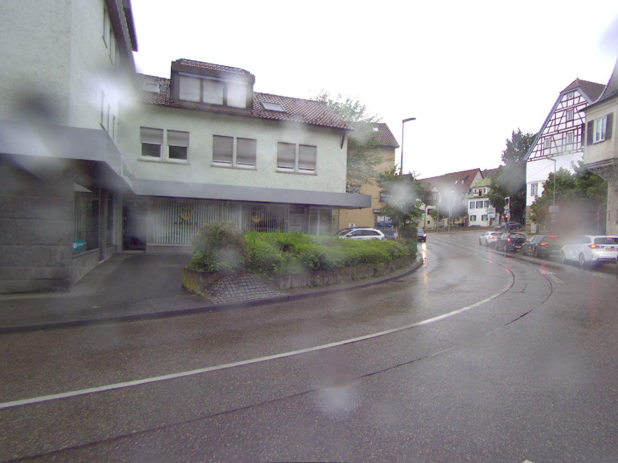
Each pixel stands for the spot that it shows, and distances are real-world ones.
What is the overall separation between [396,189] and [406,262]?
3875mm

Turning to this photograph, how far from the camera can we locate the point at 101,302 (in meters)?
7.78

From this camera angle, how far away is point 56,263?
28.3ft

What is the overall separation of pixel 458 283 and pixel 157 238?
43.9 feet

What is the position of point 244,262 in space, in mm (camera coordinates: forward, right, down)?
(9993, -1694, 798)

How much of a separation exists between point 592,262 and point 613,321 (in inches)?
553

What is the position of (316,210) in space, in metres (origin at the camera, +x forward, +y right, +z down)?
(20.58, 0.42, -1.07)

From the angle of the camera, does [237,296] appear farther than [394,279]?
No

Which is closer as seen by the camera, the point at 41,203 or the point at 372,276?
the point at 41,203

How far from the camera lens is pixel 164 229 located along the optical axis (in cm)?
1810

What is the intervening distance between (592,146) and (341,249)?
2108 cm

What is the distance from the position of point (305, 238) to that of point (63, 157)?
7.67m

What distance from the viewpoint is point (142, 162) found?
57.5ft

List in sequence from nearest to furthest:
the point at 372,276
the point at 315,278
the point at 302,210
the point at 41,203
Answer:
the point at 41,203 < the point at 315,278 < the point at 372,276 < the point at 302,210

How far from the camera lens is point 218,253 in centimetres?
957

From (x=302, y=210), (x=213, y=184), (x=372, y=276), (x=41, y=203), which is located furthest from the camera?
(x=302, y=210)

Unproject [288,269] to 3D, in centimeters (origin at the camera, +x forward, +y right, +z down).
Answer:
(1058, -56, 101)

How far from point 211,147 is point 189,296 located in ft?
37.3

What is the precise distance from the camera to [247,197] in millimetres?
18377

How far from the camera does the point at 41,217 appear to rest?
8.52m

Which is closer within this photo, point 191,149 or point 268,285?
point 268,285

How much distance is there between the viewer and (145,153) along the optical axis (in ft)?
58.2

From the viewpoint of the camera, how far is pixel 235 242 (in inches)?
383
